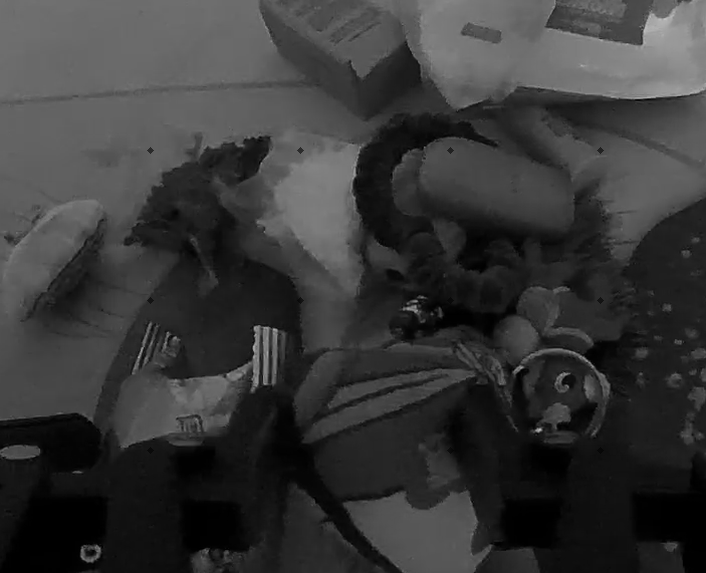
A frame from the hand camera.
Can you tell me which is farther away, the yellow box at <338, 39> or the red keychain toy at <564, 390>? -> the yellow box
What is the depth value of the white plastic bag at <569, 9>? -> 235 millimetres
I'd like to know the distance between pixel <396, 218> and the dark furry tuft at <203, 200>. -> 77 millimetres
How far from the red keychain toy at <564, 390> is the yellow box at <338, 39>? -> 161 millimetres
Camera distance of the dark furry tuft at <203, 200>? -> 261 millimetres
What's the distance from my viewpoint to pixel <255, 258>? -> 268 millimetres
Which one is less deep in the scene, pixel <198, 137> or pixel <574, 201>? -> pixel <574, 201>
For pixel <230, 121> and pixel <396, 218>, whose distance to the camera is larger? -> pixel <230, 121>
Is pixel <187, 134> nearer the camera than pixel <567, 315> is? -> no
